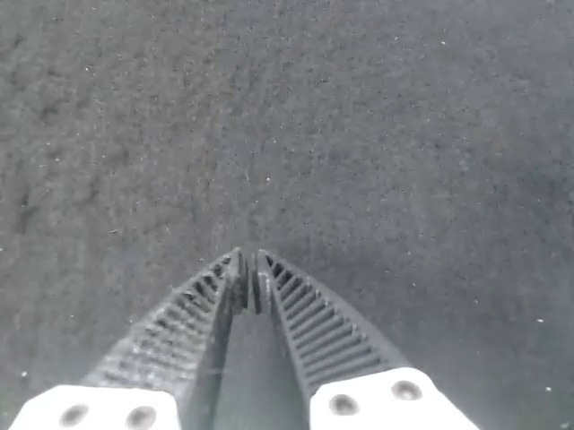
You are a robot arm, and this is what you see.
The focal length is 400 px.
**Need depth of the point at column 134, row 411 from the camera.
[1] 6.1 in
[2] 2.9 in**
[2]

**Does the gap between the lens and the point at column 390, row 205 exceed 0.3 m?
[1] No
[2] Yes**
[1]

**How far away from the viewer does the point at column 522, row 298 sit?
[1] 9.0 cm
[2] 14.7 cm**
[2]

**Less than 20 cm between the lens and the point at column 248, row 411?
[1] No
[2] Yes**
[2]

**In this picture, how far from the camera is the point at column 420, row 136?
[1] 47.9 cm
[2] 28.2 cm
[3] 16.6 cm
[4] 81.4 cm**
[3]

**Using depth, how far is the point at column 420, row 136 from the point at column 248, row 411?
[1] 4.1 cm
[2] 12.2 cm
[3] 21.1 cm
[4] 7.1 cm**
[2]

